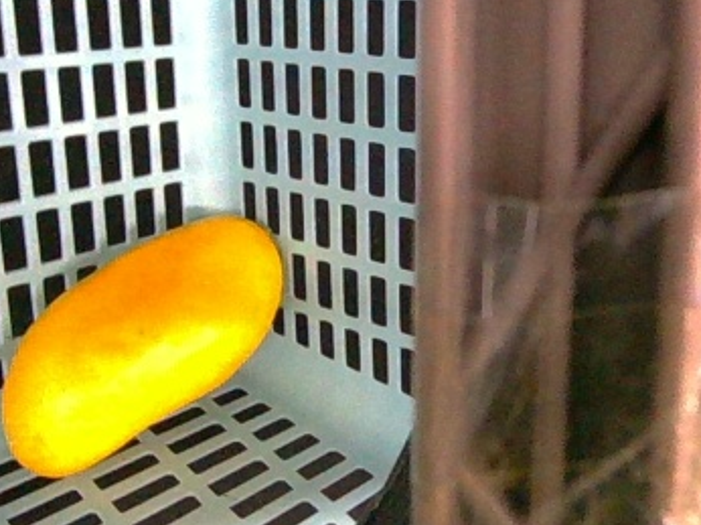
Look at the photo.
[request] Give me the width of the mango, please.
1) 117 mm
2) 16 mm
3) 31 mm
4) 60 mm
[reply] 4)
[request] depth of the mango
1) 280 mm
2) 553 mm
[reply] 1)
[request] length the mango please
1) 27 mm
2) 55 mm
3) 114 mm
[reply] 3)
